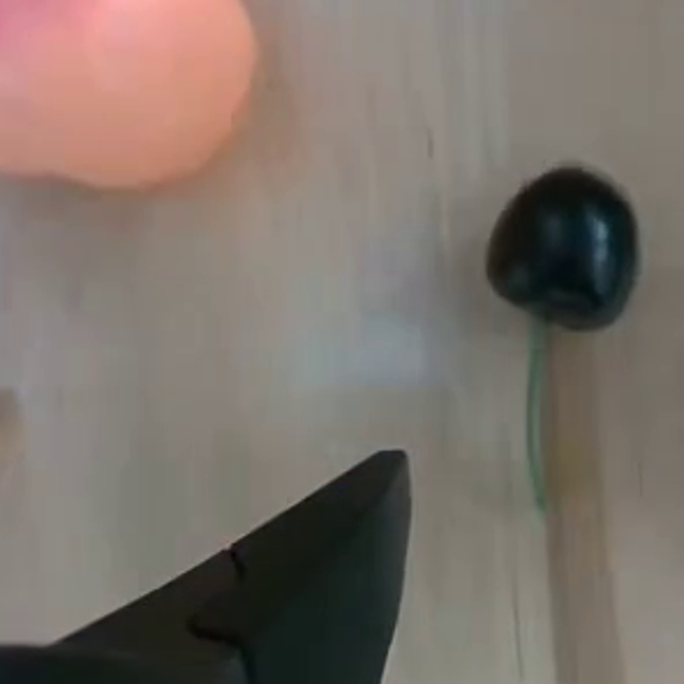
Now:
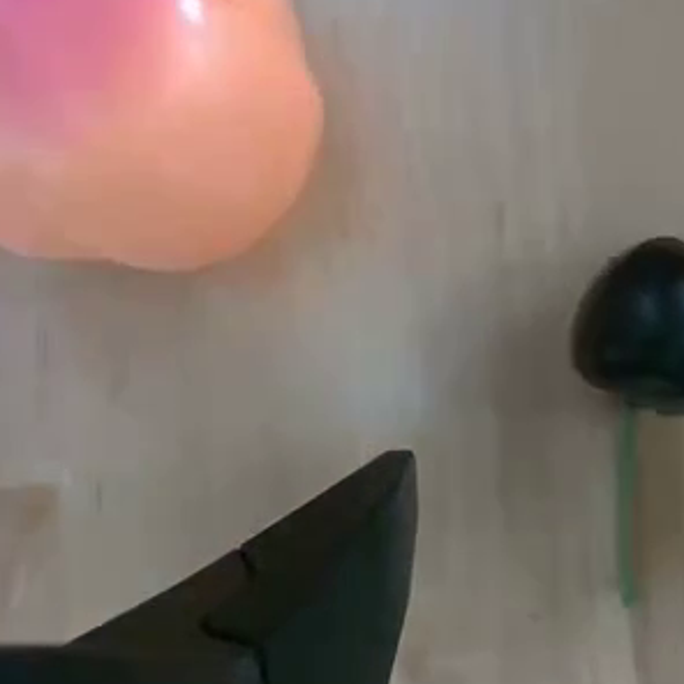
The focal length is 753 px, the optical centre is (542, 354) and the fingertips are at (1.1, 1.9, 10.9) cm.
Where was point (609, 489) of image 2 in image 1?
[522, 397]
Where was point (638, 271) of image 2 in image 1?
[547, 195]
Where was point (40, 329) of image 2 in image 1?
[3, 244]
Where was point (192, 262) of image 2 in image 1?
[142, 180]
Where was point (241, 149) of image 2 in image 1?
[178, 68]
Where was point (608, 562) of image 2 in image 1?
[523, 467]
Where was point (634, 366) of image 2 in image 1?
[543, 283]
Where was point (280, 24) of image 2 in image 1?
out of view
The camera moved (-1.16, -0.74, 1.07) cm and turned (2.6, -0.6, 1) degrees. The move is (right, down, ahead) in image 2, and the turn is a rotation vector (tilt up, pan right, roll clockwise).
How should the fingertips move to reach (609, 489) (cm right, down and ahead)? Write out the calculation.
Match in image 1: (522, 397)
Lens distortion: small
Without the rotation = (522, 397) rotated by (-2.6, 0.6, -1) degrees = (531, 432)
Disparity in x = 531 - 609 = -78 px
Pixels from centre = 531 - 542 = -11 px
Depth = (focal length * move right - pixels from centre * move ahead) / disparity = (753 * (-1.16) - (-11) * 1.07) / (-78) = (-873.48 - (-11.77)) / (-78) = -861.71 / (-78) = 11.0 cm
Right of the camera = (x - centre x) * depth / focal length = (609 - 542) * 11.0 / 753 = 1.0 cm
Down from the camera = (y - centre y) * depth / focal length = (489 - 354) * 11.0 / 753 = 2.0 cm
Offset = (right, down, depth) - fingertips = (1.0, 2.0, 11.0) - (1.1, 1.9, 10.9) = (-0.1, 0.1, 0.1) cm
If I closed now, would that point be between the fingertips? yes
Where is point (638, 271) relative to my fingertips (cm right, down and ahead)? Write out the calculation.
Match in image 1: (547, 195)
Lens distortion: small
Without the rotation = (547, 195) rotated by (-2.6, 0.6, -1) degrees = (552, 230)
Disparity in x = 552 - 638 = -86 px
Pixels from centre = 552 - 542 = 10 px
Depth = (focal length * move right - pixels from centre * move ahead) / disparity = (753 * (-1.16) - 10 * 1.07) / (-86) = (-873.48 - 10.7) / (-86) = -884.18 / (-86) = 10.3 cm
Right of the camera = (x - centre x) * depth / focal length = (638 - 542) * 10.3 / 753 = 1.3 cm
Down from the camera = (y - centre y) * depth / focal length = (271 - 354) * 10.3 / 753 = -1.1 cm
Offset = (right, down, depth) - fingertips = (1.3, -1.1, 10.3) - (1.1, 1.9, 10.9) = (0.2, -3.0, -0.6) cm
If I closed now, would that point be between the fingertips? no
